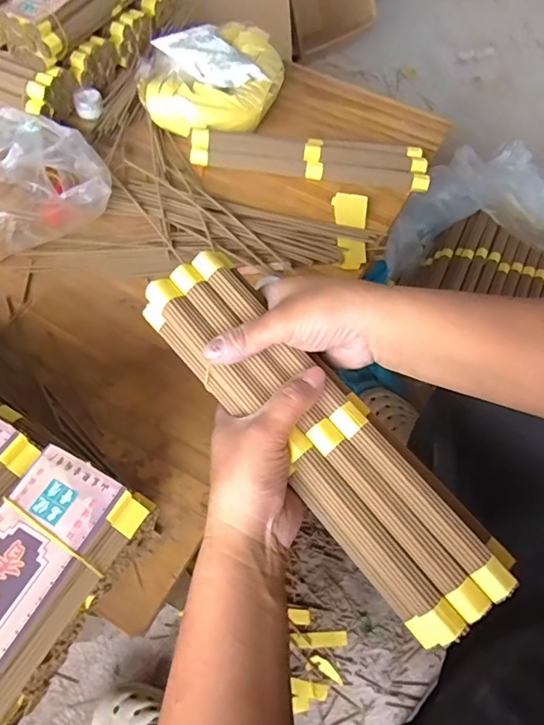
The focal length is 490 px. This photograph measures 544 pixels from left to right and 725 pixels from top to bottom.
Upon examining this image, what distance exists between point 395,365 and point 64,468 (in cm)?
23.7

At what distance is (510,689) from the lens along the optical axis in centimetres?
30.5

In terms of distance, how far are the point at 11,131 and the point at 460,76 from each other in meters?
1.495

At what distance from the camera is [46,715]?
694 millimetres

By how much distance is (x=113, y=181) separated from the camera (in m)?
0.611

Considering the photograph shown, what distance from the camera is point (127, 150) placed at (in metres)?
0.655

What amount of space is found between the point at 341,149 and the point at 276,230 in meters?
0.156

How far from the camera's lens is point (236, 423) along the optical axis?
34.9 cm

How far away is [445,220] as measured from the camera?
956 millimetres

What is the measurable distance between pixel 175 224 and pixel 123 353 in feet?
0.577

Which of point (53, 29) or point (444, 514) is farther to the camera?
point (53, 29)

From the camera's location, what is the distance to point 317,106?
738mm

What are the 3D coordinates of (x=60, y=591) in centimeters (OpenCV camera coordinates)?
(-12.3, 13.3, 28.5)

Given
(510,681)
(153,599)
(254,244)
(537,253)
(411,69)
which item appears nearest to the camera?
(510,681)

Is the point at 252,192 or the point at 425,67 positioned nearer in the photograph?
the point at 252,192

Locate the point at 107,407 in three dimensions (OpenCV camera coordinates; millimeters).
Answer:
(-159, 44, 475)

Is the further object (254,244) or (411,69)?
(411,69)

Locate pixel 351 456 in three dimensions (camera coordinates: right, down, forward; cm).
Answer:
(5.5, 6.5, 34.1)

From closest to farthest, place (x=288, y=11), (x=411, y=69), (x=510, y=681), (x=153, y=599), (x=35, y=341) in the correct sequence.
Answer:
(x=510, y=681) < (x=153, y=599) < (x=35, y=341) < (x=288, y=11) < (x=411, y=69)

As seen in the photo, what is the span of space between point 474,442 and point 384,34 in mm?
1574

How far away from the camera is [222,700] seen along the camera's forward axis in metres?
0.266

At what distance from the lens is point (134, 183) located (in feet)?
2.017

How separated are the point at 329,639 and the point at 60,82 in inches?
34.95
